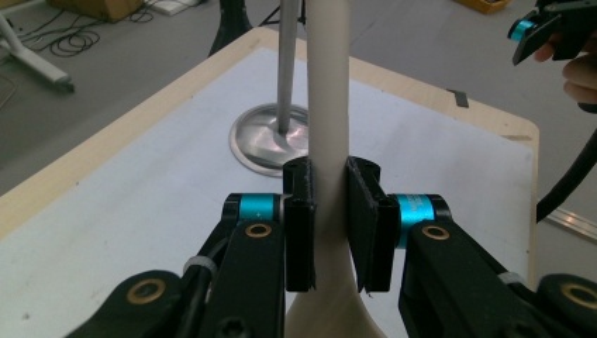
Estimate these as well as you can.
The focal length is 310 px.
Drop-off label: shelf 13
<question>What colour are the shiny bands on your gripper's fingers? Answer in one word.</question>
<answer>Blue</answer>
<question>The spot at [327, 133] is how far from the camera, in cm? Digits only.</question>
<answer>9.7</answer>
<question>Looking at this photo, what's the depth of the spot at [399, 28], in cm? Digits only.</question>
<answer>205.9</answer>
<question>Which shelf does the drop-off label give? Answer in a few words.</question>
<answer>Shelf 13</answer>
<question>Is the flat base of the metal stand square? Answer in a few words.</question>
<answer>No, it's round.</answer>
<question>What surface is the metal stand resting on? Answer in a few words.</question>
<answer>A white tabletop with wooden edges</answer>
